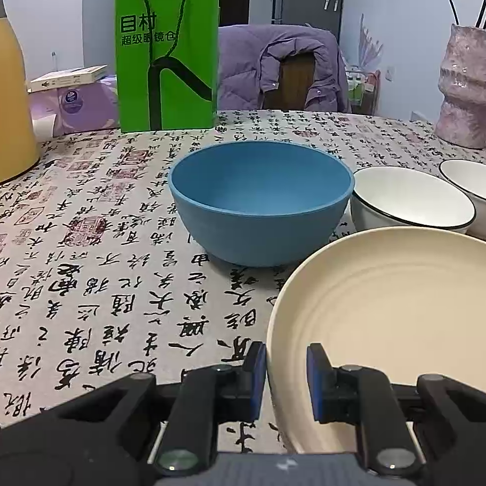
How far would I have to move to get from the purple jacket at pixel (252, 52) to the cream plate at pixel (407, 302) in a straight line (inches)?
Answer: 47.5
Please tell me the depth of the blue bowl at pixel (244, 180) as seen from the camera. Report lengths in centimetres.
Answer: 35.9
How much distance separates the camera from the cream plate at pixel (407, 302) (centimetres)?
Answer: 22.4
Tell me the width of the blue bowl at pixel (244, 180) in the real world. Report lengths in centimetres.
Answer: 12.2
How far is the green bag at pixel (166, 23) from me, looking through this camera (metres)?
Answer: 0.506
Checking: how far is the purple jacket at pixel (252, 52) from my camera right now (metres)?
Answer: 1.152
